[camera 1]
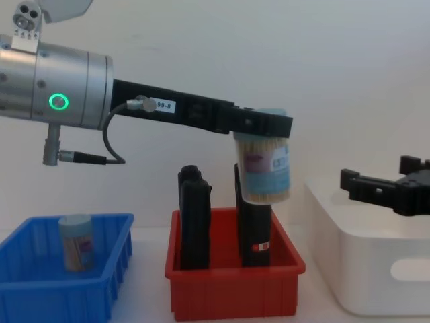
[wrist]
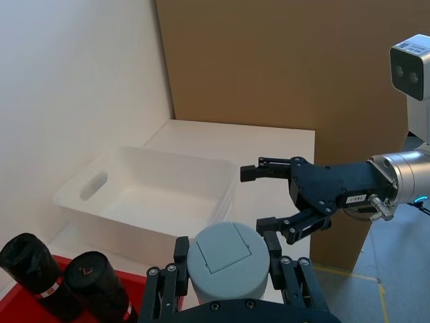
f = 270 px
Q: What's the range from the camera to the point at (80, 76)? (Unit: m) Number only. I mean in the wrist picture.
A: 0.548
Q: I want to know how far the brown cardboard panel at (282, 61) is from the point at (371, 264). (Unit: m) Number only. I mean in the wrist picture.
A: 0.996
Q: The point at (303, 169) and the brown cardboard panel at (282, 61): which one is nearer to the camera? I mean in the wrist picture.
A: point at (303, 169)
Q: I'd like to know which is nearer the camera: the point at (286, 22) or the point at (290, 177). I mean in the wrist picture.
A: point at (290, 177)
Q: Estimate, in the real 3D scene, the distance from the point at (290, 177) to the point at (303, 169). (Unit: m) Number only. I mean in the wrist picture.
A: 0.018
